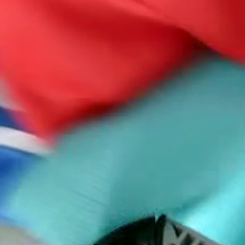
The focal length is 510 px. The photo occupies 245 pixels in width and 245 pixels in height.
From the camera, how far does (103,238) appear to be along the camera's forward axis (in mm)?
115

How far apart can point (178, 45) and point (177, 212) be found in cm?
3.9

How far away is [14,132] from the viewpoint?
0.125m

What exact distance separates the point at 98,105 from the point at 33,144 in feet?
0.061

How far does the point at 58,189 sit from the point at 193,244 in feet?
0.104

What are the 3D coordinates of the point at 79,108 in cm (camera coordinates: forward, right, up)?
(12.0, -1.0, 0.3)

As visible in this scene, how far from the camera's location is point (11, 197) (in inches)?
4.57

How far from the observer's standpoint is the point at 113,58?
114 millimetres

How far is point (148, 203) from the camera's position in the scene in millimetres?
118

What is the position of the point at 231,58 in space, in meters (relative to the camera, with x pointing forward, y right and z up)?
(0.116, 0.025, 0.015)

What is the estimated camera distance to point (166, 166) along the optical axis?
117 millimetres

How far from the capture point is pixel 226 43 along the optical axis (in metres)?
0.110

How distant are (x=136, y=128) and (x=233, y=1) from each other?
35 mm

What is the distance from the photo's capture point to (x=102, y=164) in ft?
0.379

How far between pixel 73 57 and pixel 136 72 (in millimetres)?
15

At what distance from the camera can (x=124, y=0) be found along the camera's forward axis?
103 millimetres

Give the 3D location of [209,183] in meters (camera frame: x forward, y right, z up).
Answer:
(0.120, 0.020, -0.015)
